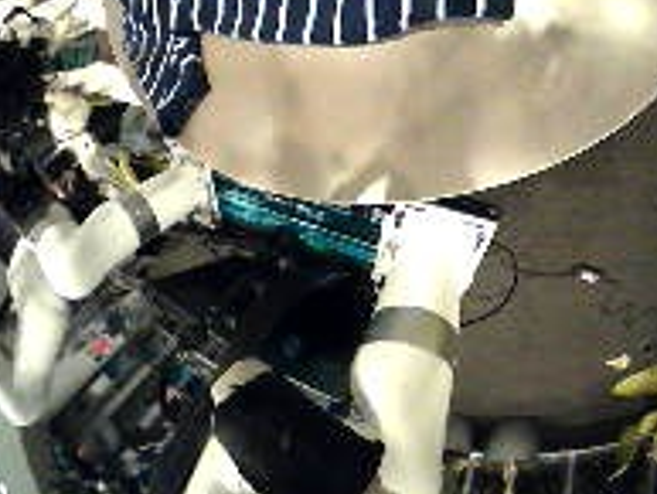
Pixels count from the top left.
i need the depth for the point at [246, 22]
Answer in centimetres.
Approximately 18.7 cm.
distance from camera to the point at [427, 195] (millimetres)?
233 mm from the camera.
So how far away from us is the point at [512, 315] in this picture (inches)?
46.0 in or so.
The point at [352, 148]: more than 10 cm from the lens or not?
Yes.
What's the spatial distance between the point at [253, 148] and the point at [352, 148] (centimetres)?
13.0 cm or so.
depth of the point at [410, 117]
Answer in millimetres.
Somewhere near 195 mm.
